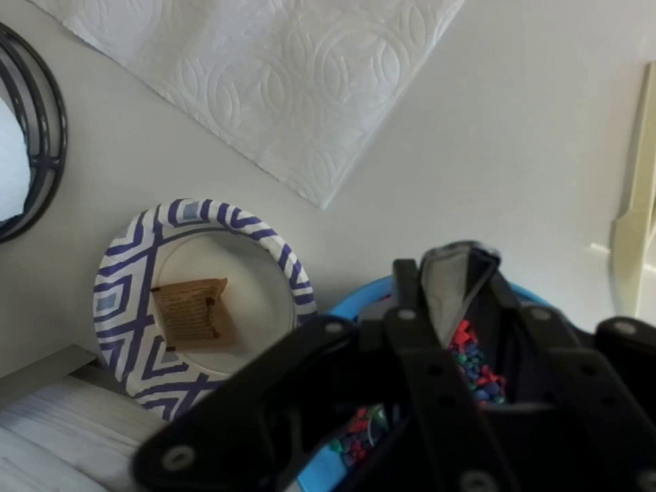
| range to the brown packet located at 193,313 | 0.339 m |
| depth order the surface at 466,298 vs the surface at 272,165 - farther | the surface at 272,165 |
| estimated depth of the surface at 316,138 | 0.319 m |
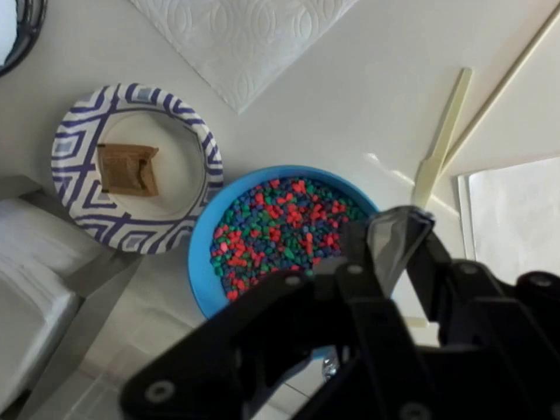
| range to the patterned dish located at 132,239 | 0.399 m |
| depth order the surface at 64,113 vs the tilted spoon located at 395,241 - farther | the surface at 64,113 |
| estimated depth of the surface at 76,167 | 0.394 m |
